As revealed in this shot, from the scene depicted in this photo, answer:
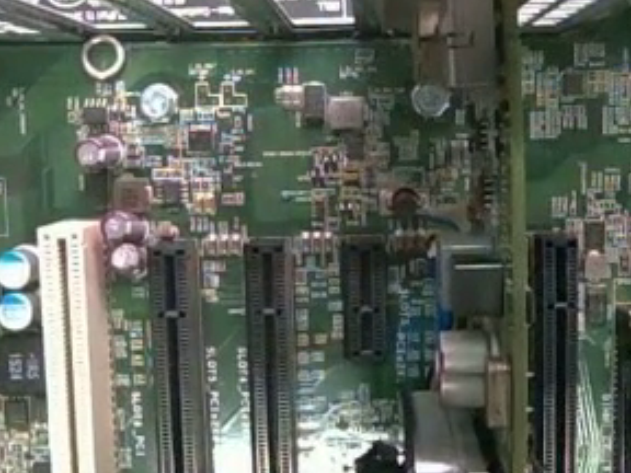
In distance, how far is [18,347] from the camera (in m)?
0.192

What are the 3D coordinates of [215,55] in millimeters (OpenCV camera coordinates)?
(-21, -39, 186)

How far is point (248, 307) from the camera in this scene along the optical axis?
190 millimetres

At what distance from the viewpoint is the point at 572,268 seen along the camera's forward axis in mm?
178

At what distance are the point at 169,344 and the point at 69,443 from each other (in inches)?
1.12

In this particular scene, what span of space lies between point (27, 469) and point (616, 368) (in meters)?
0.133

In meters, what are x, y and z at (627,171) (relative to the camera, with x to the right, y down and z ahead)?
(0.068, -0.014, 0.183)

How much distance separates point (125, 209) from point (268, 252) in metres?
0.032

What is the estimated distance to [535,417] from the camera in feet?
0.614

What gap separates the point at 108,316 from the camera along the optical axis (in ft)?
0.629

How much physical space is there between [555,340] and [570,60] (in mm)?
60

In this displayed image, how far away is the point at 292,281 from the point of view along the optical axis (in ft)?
0.622

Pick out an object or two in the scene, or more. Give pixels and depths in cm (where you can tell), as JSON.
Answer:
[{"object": "green motherboard", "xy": [312, 139], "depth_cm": 18.7}, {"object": "gpu", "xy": [459, 375]}]

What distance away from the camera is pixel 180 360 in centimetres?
19.3

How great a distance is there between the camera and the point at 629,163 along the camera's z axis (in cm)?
18.3
